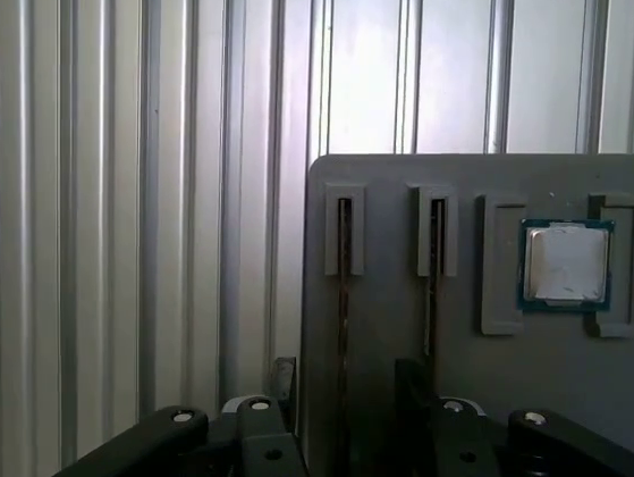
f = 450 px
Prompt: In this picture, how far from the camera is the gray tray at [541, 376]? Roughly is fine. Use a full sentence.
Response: The gray tray at [541, 376] appears at a camera distance of 19 cm.

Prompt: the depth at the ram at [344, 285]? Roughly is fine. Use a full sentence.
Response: The ram at [344, 285] appears at a camera distance of 19 cm.

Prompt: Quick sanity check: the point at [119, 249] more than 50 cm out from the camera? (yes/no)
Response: no

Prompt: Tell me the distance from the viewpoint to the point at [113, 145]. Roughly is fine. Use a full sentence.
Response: In this image, the depth of the point at [113, 145] is roughly 21 cm.

